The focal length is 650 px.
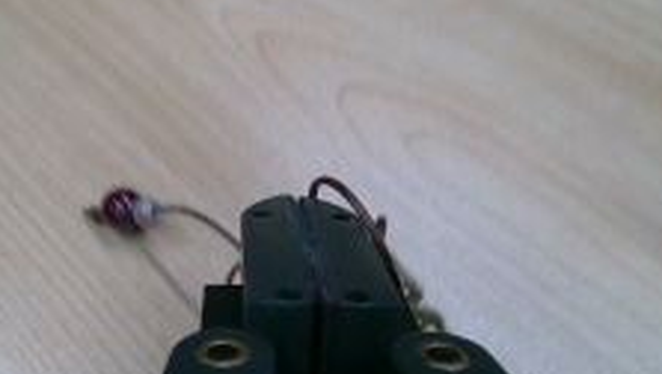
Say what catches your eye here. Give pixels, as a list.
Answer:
- beaded cord bracelet (123, 212)

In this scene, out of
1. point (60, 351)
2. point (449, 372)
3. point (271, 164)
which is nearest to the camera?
point (449, 372)

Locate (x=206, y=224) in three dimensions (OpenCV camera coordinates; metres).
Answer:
(-0.028, 0.008, 0.141)

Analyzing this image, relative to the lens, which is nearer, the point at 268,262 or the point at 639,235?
the point at 268,262

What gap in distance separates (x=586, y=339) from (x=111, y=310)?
9.4 centimetres

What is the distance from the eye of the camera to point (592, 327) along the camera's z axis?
0.130m

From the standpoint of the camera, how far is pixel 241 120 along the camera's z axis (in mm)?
159

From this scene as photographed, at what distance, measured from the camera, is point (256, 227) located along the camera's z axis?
9.4 cm

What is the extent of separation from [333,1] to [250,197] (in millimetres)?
69

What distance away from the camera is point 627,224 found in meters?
0.144

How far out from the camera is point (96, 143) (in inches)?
6.07

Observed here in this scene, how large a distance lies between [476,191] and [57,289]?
0.094m

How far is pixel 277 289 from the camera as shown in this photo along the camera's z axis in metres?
0.078

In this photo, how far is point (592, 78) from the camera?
16.8cm

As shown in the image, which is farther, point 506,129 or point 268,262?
point 506,129

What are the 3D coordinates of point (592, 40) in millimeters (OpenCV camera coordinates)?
(65, -37, 176)

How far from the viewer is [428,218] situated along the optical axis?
0.144 meters
